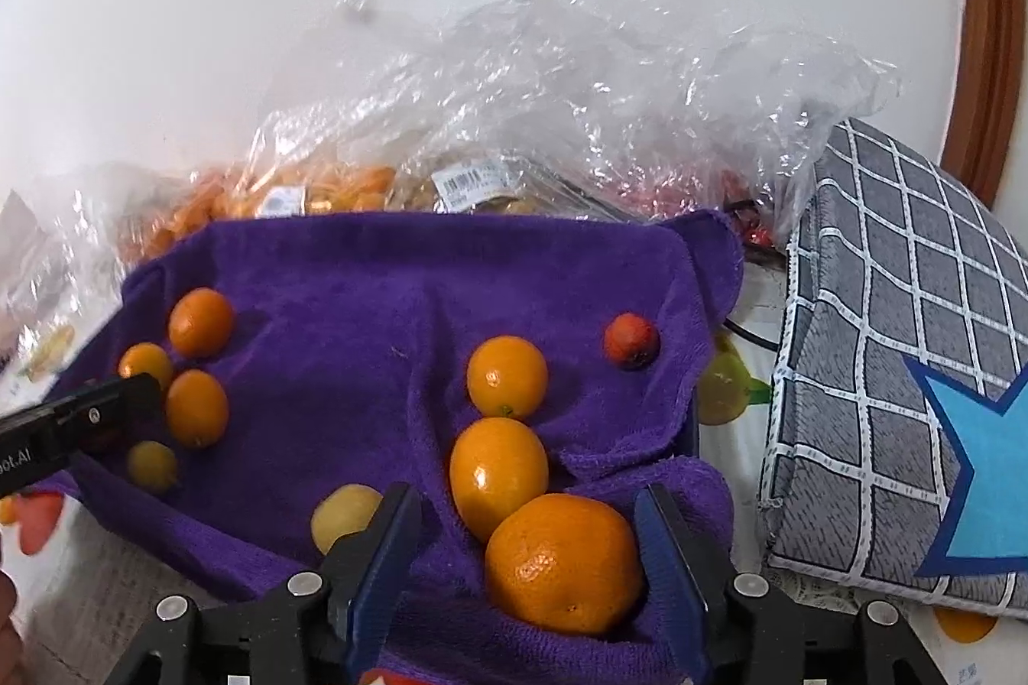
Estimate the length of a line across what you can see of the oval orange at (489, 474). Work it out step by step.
True size ≈ 3.4 cm
Endpoints: (455, 504), (536, 435)
Size in the image = √((536 − 455)² + (504 − 435)²) = 106 px
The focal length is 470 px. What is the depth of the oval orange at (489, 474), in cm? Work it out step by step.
Depth = focal length × true size ÷ size in the image = 470 × 3.4 ÷ 106 = 15.1 cm
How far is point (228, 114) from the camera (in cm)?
36.5
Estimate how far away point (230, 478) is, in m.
0.168
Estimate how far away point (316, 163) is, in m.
0.323
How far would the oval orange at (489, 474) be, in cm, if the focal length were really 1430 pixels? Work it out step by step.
Depth = focal length × true size ÷ size in the image = 1430 × 3.4 ÷ 106 = 45.9 cm
